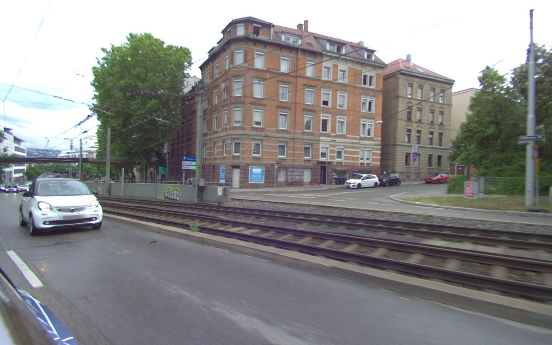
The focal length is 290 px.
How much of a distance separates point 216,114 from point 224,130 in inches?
159

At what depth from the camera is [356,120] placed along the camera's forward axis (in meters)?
38.8

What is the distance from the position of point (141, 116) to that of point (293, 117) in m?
19.7

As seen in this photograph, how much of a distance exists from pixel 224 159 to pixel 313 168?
438 inches

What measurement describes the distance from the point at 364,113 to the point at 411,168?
1108cm

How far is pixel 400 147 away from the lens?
41503 millimetres

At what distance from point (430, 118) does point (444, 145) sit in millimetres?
5080

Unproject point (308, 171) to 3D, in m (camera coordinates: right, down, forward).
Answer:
(4.58, -0.02, 36.11)

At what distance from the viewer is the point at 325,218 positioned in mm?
11182

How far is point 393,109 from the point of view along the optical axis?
4207 cm

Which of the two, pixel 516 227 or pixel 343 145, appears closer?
pixel 516 227

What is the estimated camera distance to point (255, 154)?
112 feet

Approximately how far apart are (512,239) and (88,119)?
73.5 feet

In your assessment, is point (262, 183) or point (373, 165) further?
point (373, 165)

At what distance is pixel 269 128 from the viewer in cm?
3410

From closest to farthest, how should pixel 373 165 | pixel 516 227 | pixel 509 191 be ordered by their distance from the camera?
1. pixel 516 227
2. pixel 509 191
3. pixel 373 165

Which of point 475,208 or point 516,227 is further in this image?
point 475,208

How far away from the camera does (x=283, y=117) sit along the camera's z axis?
35.5 meters

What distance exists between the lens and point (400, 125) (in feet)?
136

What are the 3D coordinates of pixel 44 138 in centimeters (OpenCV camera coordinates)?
(-2373, -340, 2991)

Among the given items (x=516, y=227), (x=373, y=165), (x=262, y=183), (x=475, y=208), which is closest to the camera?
(x=516, y=227)

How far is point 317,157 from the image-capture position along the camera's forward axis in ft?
120

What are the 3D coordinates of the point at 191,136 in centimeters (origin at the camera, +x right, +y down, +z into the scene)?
(-1307, -547, 4685)
